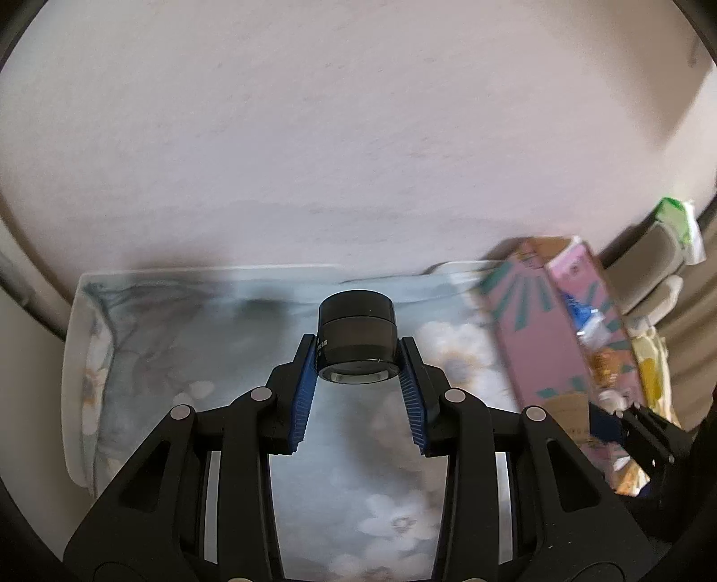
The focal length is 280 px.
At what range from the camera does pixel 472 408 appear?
69 mm

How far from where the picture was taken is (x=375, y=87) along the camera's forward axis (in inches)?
5.54

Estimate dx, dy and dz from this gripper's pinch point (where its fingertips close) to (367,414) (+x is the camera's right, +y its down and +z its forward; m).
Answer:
(0.010, 0.078, 0.087)

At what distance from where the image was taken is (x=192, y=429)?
0.060 meters

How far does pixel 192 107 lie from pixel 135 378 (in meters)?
0.223

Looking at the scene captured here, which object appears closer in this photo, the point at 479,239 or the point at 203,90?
the point at 203,90

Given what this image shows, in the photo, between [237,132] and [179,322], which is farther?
[179,322]

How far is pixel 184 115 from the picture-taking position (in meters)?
0.128

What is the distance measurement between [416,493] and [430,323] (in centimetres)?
17.5

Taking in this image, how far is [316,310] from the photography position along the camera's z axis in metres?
0.264

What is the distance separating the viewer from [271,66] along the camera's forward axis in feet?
0.388

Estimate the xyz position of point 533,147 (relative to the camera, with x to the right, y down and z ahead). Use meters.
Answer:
(0.155, -0.117, 0.185)

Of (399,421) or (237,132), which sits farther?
(399,421)

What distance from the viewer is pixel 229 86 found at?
0.122 meters

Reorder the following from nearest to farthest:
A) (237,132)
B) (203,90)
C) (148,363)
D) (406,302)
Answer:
(203,90) < (237,132) < (148,363) < (406,302)

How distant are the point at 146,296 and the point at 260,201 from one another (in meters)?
0.153

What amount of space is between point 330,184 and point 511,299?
0.241 meters

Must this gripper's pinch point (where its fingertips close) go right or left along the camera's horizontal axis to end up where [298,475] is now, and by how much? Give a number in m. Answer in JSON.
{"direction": "left", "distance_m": 0.045}

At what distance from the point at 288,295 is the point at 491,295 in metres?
0.246

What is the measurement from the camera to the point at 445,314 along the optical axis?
30.1cm

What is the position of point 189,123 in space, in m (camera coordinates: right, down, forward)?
(-0.108, -0.102, 0.134)

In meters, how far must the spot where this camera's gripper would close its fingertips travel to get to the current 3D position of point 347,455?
0.123

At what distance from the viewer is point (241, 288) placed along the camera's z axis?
25.4 centimetres

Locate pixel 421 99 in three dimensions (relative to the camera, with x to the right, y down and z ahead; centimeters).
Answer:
(4.3, -11.9, 14.9)

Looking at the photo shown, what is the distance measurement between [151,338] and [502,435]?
27.0cm

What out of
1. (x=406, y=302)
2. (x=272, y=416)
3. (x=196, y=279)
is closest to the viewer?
(x=272, y=416)

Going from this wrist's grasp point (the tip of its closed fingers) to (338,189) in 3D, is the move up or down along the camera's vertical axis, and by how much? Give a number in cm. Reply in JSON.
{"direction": "up", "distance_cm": 10.6}
